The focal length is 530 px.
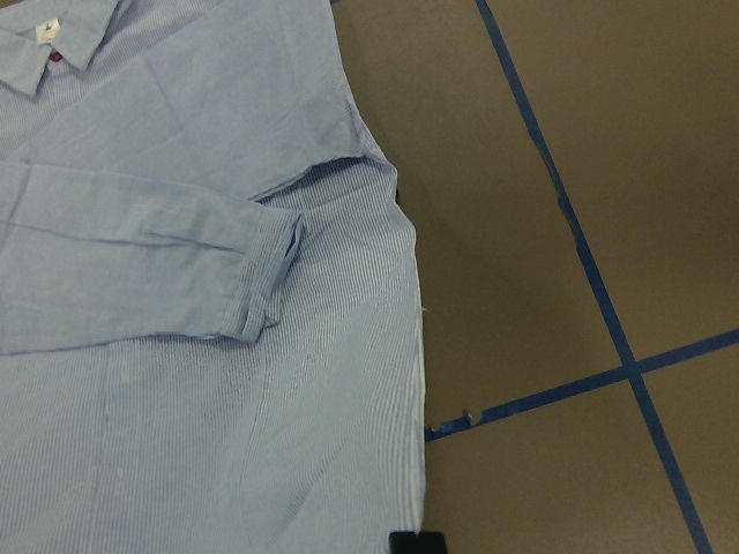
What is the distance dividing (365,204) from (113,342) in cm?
24.8

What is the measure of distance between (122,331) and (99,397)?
0.191 ft

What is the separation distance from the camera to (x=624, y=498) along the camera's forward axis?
390mm

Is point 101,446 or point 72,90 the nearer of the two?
point 101,446

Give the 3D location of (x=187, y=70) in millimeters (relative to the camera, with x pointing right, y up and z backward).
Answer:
(-172, 192, -501)

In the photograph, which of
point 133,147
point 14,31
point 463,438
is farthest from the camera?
point 14,31

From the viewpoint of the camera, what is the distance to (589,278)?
0.421 meters

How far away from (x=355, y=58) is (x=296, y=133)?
0.287ft

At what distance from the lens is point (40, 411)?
0.461 m

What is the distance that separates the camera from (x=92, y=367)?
46.1 centimetres

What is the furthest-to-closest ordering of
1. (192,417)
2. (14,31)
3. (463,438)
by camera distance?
(14,31), (192,417), (463,438)

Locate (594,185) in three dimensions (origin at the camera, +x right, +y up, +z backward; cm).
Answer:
(18.1, 7.3, -43.4)

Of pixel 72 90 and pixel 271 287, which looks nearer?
pixel 271 287

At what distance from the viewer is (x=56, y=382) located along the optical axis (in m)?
0.464

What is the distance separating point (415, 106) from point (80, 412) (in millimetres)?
390

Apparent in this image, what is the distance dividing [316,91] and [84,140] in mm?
224

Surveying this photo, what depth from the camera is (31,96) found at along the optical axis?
52.0 cm

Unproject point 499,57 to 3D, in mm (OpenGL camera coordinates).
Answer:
(112, 190, -464)

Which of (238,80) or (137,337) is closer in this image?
(137,337)

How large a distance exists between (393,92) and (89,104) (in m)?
0.289

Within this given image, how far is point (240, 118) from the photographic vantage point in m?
0.485

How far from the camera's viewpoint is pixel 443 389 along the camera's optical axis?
42.0 cm

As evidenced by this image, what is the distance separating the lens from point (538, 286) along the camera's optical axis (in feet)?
1.395
